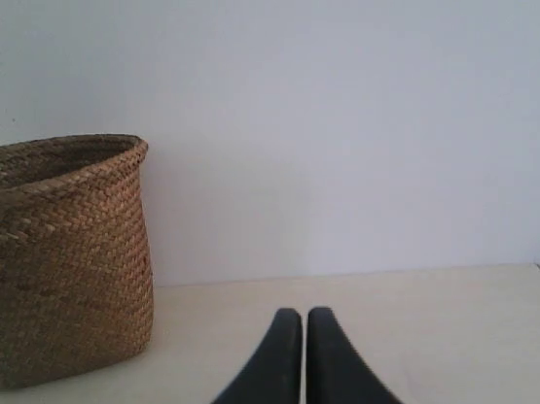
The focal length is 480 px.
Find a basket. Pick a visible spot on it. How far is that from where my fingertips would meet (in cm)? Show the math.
Where the fingertips would meet: pixel (307, 339), depth ≈ 12.0 cm
Basket: pixel (76, 288), depth ≈ 48.6 cm
Ahead = object depth − fingertip depth = 48.6 − 12.0 = 36.6 cm
Right of the fingertips ≈ -23.4 cm
Down from the fingertips ≈ 4.6 cm
Distance = √(ahead² + right² + down²) = √(36.6² + (-23.4)² + 4.6²) = 43.7 cm
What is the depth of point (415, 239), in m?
0.696
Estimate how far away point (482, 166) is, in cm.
64.9
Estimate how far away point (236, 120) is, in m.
0.608
